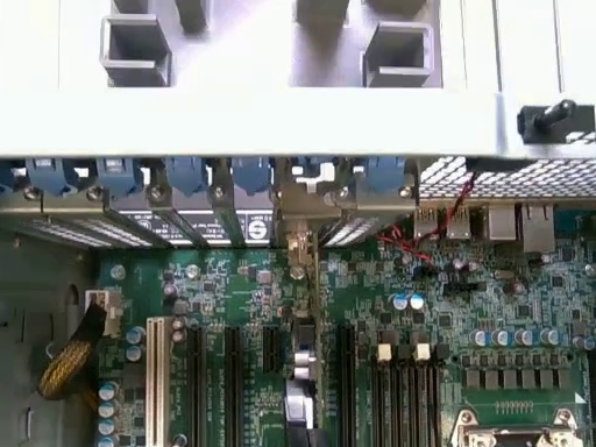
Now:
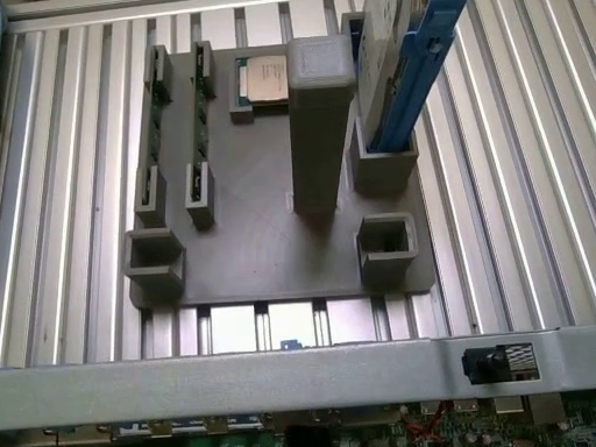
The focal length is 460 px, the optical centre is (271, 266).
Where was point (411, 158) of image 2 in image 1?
out of view
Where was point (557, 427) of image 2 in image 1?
[539, 261]
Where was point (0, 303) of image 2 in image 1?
out of view
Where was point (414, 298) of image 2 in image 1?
hidden
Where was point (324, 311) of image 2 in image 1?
hidden
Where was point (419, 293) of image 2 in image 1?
hidden
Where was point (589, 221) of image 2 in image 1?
out of view
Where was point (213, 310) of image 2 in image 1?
hidden
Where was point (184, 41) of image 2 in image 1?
out of view
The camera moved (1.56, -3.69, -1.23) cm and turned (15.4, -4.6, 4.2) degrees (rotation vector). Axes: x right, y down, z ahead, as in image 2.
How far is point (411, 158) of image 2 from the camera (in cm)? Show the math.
Match in image 1: out of view, so can't triangulate
Depth ≈ 29.7 cm
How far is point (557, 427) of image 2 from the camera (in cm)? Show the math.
Match in image 1: (539, 261)
Lens distortion: small
Corrected for the turn = (539, 261) rotated by (-15.4, 4.6, -4.2) degrees = (603, 367)
Shift in y = 367 - 427 = -60 px
Pixels from centre = 367 - 266 = 101 px
Depth = (focal length × move down - pixels from centre × move ahead) / shift = (460 × (-3.69) - 101 × (-1.23)) / (-60) = (-1697.4 - (-124.23)) / (-60) = -1573.17 / (-60) = 26.2 cm
